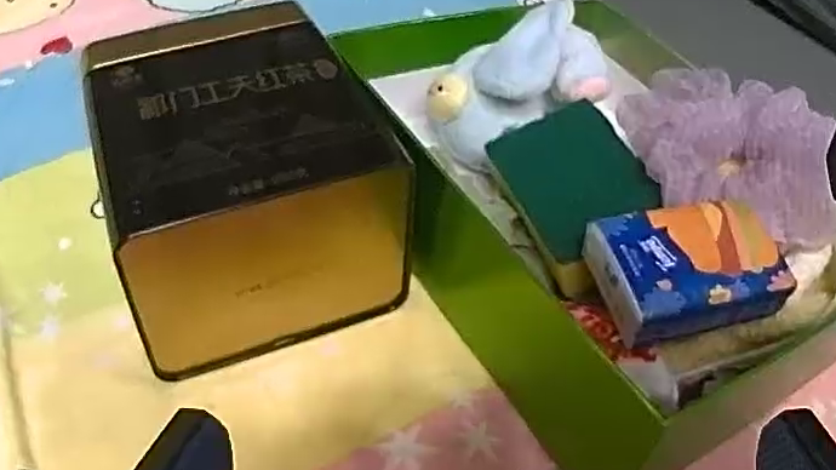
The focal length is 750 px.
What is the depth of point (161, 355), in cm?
28.7
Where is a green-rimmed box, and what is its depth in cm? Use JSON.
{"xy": [588, 413], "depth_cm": 26.6}
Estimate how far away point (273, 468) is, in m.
0.28
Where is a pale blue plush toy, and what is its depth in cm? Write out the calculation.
Location: (548, 63)
Opposite edges: (436, 133), (594, 36)
Size in the image = sqrt((594 - 436)^2 + (133 - 36)^2) = 185 px
Physical size ≈ 10.1 cm
Depth = focal length * physical size / size in the image = 750 * 10.1 / 185 = 40.9 cm
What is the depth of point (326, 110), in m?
0.30
